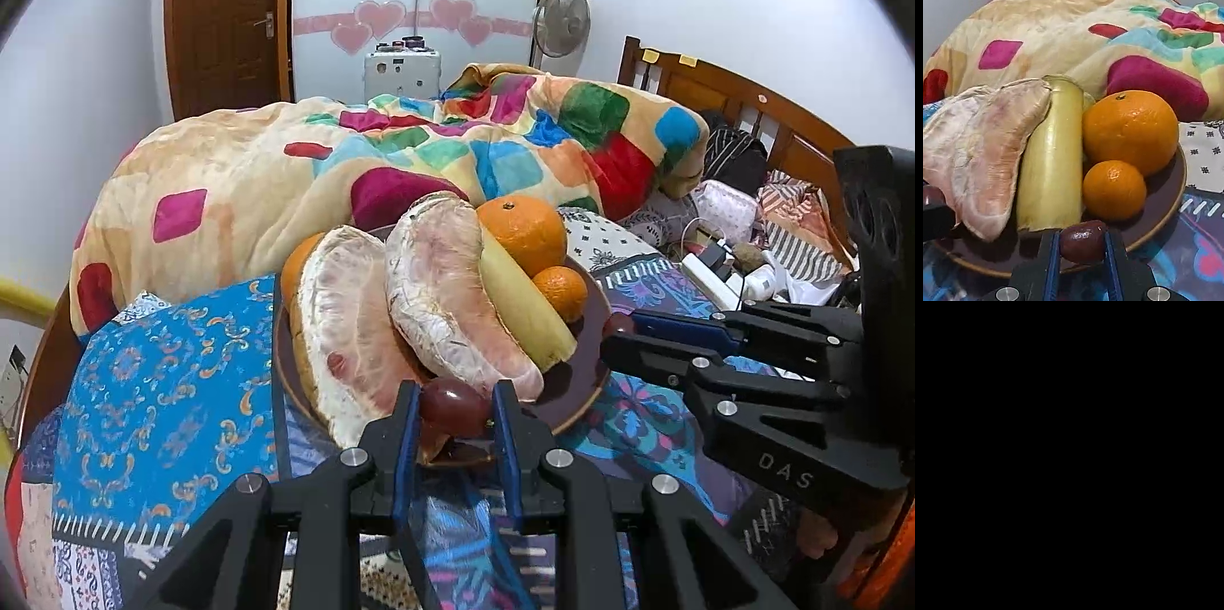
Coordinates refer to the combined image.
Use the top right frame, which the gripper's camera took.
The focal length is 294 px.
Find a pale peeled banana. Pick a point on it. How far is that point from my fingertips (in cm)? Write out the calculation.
Where the fingertips would meet: at (1080, 249), depth ≈ 12.9 cm
Pale peeled banana: at (1054, 158), depth ≈ 16.1 cm
Forward = object depth - fingertip depth = 16.1 - 12.9 = 3.2 cm
Right of the fingertips ≈ -1.4 cm
Down from the fingertips ≈ -4.2 cm
Distance = √(forward² + right² + down²) = √(3.2² + (-1.4)² + (-4.2)²) = 5.5 cm
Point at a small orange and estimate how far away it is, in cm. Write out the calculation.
Location: (1115, 188)
Edge pixels: (1082, 192), (1146, 189)
Apparent size = √((1146 - 1082)² + (192 - 189)²) = 64 px
Physical size ≈ 3.6 cm
Depth = focal length · physical size / apparent size = 294 · 3.6 / 64 = 16.5 cm
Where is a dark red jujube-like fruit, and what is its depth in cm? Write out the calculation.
Location: (1082, 241)
Edge pixels: (1083, 222), (1083, 265)
Apparent size = 265 - 222 = 43 px
Physical size ≈ 1.8 cm
Depth = focal length · physical size / apparent size = 294 · 1.8 / 43 = 12.3 cm
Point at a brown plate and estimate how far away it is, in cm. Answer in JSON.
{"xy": [1163, 205], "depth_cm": 16.5}
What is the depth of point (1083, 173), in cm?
17.2
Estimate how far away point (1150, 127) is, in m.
0.17
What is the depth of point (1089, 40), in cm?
52.0
